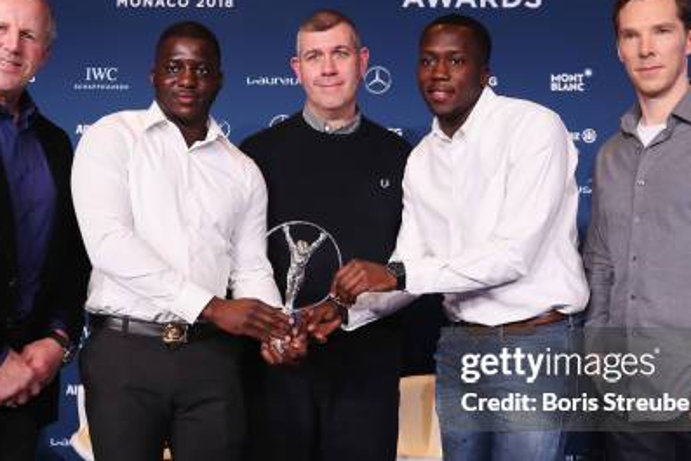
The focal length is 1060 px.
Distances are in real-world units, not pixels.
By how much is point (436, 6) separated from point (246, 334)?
201 centimetres

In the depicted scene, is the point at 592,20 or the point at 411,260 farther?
the point at 592,20

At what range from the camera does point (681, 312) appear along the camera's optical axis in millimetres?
2755

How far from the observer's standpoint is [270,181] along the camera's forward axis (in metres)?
3.26

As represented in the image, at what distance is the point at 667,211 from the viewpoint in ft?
9.14

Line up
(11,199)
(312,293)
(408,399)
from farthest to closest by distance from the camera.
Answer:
(408,399), (312,293), (11,199)

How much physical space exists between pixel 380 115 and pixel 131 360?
1.89 m

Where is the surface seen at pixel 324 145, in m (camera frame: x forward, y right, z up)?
(3.27, -0.06, 0.26)

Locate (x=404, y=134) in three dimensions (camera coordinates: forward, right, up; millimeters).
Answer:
(4330, 242, 391)

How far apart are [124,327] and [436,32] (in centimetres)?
119

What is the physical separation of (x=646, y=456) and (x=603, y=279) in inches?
19.8

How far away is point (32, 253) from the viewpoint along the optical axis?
9.00ft

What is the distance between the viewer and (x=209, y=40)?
9.86 feet

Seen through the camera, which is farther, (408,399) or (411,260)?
(408,399)

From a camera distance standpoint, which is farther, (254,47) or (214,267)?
(254,47)

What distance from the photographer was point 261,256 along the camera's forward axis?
10.3ft

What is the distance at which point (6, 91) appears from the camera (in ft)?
9.00

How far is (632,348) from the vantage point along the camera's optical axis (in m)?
2.82

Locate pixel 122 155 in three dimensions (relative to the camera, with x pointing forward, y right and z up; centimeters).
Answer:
(292, -62, 21)

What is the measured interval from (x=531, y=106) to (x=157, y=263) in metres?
1.12

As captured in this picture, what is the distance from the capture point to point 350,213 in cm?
320

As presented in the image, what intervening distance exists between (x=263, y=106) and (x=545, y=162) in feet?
5.96

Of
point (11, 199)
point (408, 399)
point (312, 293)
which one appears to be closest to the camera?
point (11, 199)
